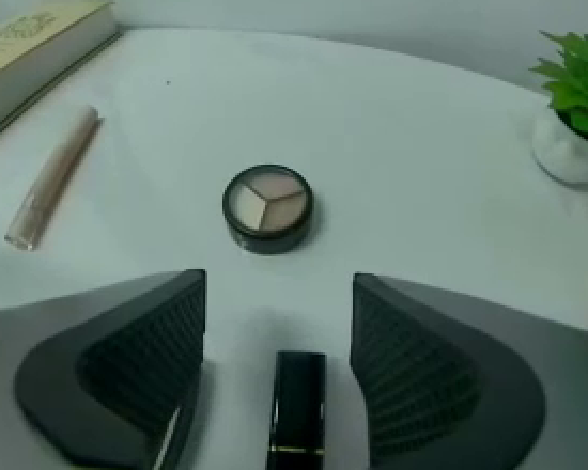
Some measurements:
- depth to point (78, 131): 208 mm
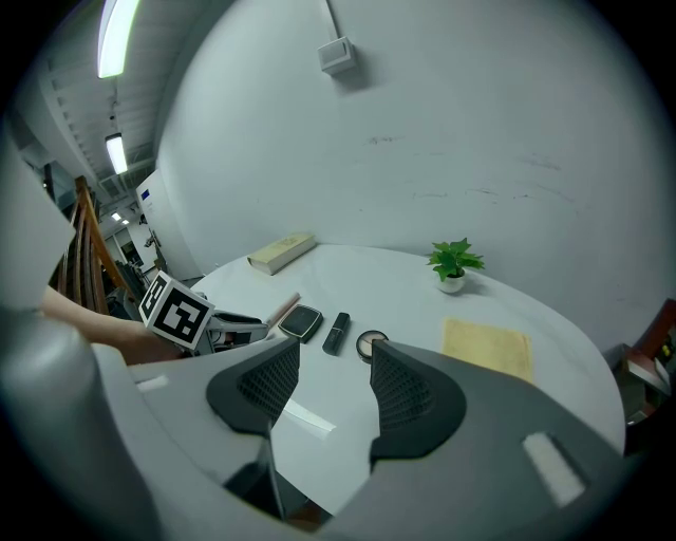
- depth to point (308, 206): 569 mm
